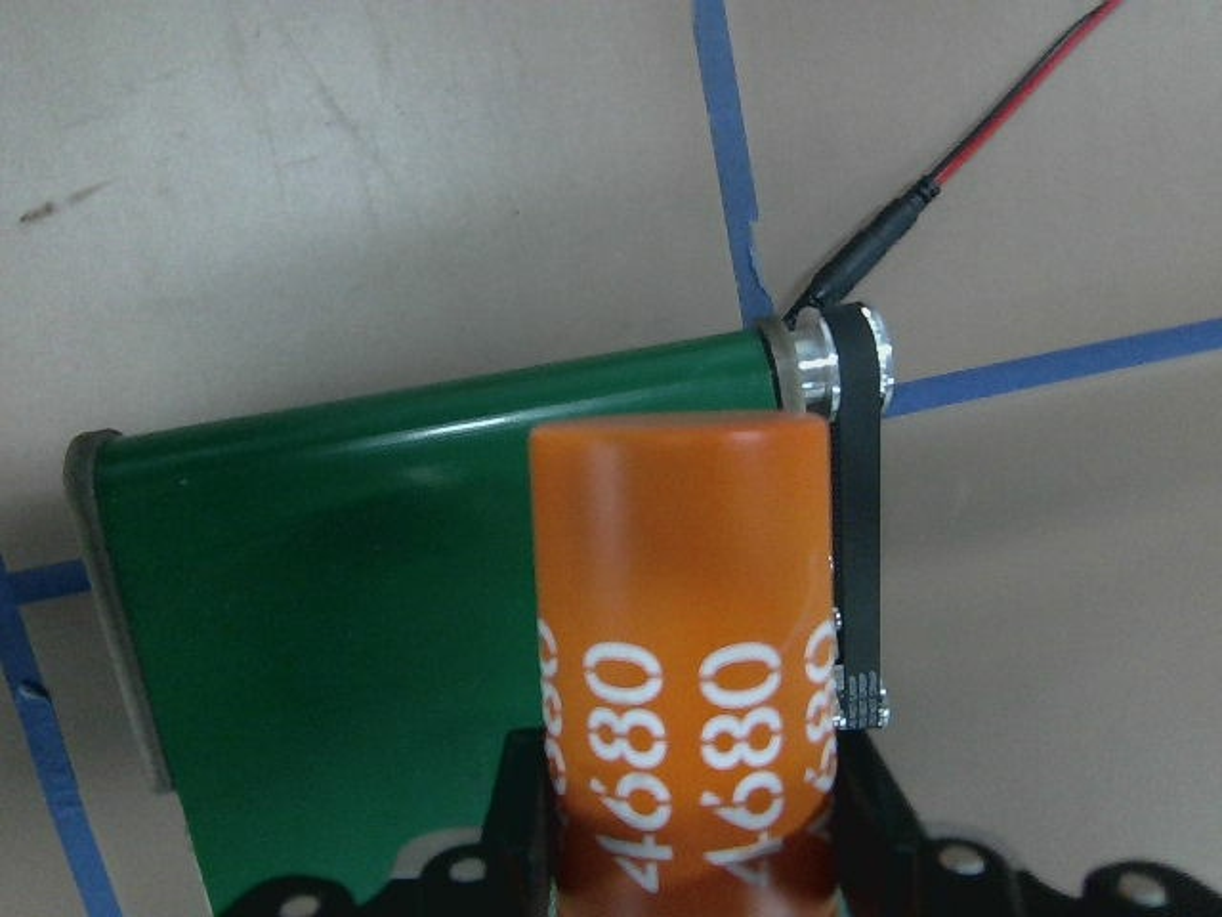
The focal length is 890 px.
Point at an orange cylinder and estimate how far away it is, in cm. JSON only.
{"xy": [684, 524], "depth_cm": 11.7}
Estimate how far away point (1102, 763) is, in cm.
30.9
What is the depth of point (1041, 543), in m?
0.290
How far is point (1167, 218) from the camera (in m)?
0.274
